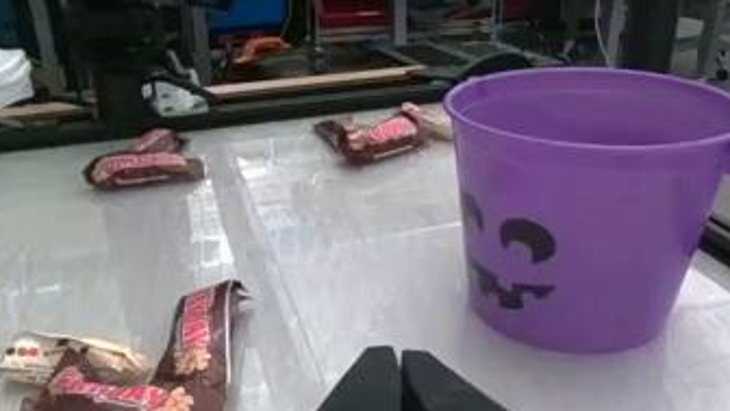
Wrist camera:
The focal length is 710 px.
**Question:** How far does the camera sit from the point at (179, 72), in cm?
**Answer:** 73.0

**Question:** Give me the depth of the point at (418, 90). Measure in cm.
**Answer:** 78.5

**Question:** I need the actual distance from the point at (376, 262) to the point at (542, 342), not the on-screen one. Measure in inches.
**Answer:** 5.0

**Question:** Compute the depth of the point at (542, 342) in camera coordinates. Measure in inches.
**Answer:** 14.3

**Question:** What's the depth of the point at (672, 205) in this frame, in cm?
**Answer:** 31.7

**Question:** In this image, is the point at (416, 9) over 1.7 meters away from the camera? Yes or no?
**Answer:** yes

